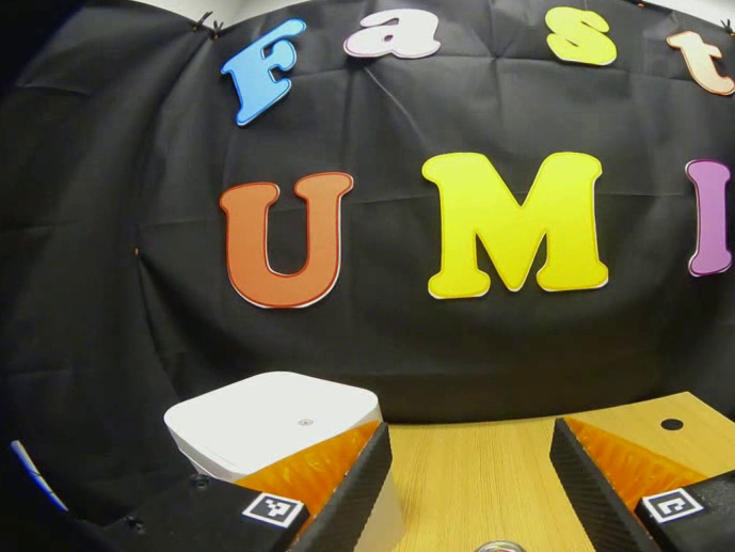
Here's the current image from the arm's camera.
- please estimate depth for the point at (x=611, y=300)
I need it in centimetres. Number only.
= 50.5
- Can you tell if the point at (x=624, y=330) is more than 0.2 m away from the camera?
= yes
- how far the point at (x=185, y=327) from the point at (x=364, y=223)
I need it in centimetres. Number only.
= 54.2
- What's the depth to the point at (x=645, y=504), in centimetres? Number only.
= 4.6
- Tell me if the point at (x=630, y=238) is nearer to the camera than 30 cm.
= no
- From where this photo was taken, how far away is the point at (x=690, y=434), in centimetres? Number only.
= 36.2
